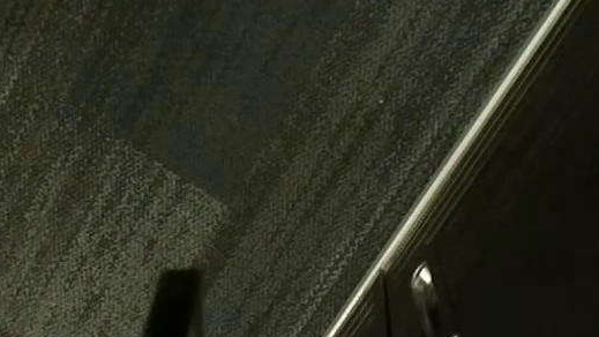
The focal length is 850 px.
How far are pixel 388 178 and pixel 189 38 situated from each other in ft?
0.991

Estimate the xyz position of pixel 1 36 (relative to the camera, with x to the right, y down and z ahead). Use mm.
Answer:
(-372, -163, 1076)

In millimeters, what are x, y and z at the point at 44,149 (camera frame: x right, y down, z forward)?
(-330, -24, 1098)

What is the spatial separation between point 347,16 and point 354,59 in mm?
51

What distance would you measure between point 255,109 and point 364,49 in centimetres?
15.2

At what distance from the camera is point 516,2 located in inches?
40.86

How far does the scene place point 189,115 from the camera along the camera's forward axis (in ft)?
3.549

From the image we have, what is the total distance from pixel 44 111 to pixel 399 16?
18.15 inches

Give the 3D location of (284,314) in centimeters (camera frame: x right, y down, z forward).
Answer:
(-2.0, 19.6, 112.2)

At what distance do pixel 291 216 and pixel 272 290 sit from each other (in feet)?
0.343

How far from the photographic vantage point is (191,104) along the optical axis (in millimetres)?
1078

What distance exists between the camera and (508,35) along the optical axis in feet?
3.426

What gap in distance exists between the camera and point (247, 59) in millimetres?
1066

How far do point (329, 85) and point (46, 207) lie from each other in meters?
0.403

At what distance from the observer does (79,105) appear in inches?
42.75

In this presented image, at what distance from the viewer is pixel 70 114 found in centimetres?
108.8

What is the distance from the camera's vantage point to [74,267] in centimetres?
112.6

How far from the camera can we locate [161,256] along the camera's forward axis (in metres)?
1.118
